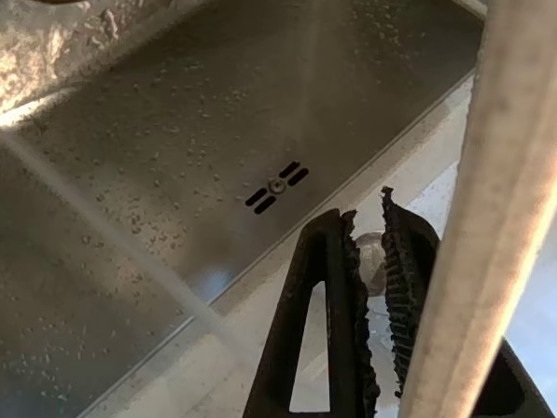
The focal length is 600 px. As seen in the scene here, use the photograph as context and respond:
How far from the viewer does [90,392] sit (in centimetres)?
35.2

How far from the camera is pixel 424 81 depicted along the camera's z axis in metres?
0.468

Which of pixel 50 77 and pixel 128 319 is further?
pixel 50 77

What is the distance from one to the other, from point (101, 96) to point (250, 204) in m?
0.142

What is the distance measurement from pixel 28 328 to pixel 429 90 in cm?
32.9

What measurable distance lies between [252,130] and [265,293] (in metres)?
0.125

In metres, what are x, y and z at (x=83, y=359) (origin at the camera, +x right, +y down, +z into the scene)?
(-0.117, 0.091, 0.362)

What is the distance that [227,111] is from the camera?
0.450m

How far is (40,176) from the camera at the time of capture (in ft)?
1.384

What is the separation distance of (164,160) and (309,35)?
0.517ft

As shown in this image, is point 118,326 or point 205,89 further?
point 205,89

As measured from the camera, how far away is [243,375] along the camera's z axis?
1.400 feet

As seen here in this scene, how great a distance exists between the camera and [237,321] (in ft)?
1.259

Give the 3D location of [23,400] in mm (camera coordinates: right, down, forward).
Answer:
(-148, 111, 348)

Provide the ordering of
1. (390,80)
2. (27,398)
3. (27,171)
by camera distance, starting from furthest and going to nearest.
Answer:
(390,80), (27,171), (27,398)

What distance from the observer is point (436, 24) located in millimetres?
498

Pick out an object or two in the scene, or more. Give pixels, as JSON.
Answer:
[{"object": "board", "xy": [534, 100]}]

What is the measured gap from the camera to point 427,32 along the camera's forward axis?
1.619ft
